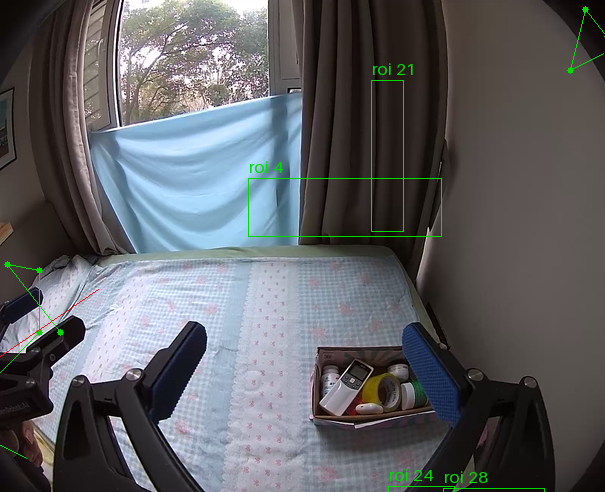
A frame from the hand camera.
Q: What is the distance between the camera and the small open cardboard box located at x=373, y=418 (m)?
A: 0.373
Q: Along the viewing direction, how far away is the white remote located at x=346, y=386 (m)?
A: 0.460
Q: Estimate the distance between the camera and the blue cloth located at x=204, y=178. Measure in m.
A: 1.014
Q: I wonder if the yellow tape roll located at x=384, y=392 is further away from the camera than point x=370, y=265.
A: No
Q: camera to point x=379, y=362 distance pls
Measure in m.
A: 0.532
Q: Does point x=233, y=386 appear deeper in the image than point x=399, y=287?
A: No
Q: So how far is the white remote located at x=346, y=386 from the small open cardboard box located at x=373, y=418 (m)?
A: 0.103
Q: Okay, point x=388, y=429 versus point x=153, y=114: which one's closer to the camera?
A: point x=388, y=429
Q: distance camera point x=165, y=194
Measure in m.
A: 1.041
